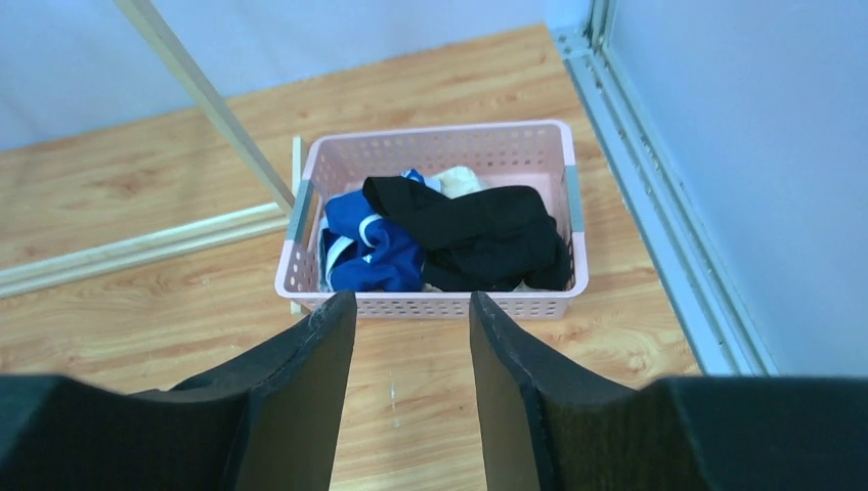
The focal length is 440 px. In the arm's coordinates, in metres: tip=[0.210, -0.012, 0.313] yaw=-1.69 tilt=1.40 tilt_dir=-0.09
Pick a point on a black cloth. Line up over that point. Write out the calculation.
Black cloth: pixel (486, 235)
Where the gripper would land: (482, 427)
Gap right in the picture ≈ 0.020 m
Gap up in the picture ≈ 0.141 m
Picture right, in the arm's axes = (cos(yaw), sin(yaw)) = (cos(-1.69), sin(-1.69)) = (-0.119, -0.993)
Picture up, in the arm's axes = (-sin(yaw), cos(yaw)) = (0.993, -0.119)
Move = gap right × picture right + gap up × picture up = 0.020 × (-0.119, -0.993) + 0.141 × (0.993, -0.119) = (0.138, -0.037) m
New position = tip + move = (0.210, -0.012) + (0.138, -0.037) = (0.348, -0.049) m
Distance to move = √(0.138² + (-0.037)²) = 0.143 m
Lined up already (within 0.02 m)? 0.143 ≥ 0.02, so no
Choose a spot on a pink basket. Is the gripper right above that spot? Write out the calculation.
Pink basket: pixel (514, 152)
Where the gripper would land: (482, 427)
Gap right in the picture ≈ 0.057 m
Gap up in the picture ≈ 0.294 m
Picture right, in the arm's axes = (cos(yaw), sin(yaw)) = (cos(-1.69), sin(-1.69)) = (-0.119, -0.993)
Picture up, in the arm's axes = (-sin(yaw), cos(yaw)) = (0.993, -0.119)
Move = gap right × picture right + gap up × picture up = 0.057 × (-0.119, -0.993) + 0.294 × (0.993, -0.119) = (0.285, -0.092) m
New position = tip + move = (0.210, -0.012) + (0.285, -0.092) = (0.495, -0.104) m
Distance to move = √(0.285² + (-0.092)²) = 0.299 m
Lined up (within 0.02 m)? 0.299 ≥ 0.02, so no
